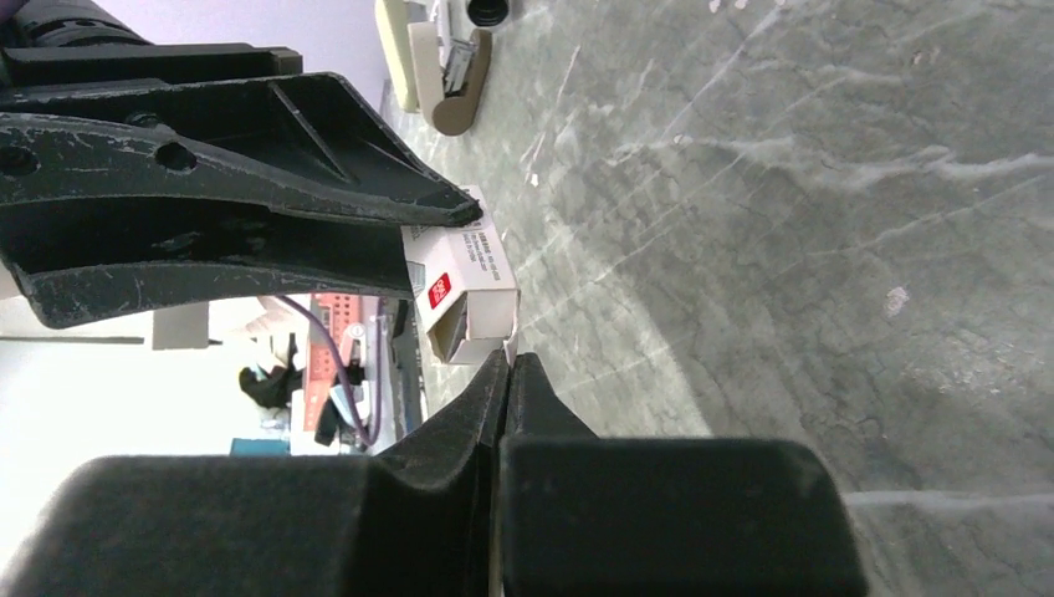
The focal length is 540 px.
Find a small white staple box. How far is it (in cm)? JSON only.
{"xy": [462, 279], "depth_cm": 14.2}
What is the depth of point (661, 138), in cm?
16.4
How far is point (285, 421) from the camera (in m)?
3.24
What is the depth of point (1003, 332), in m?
0.08
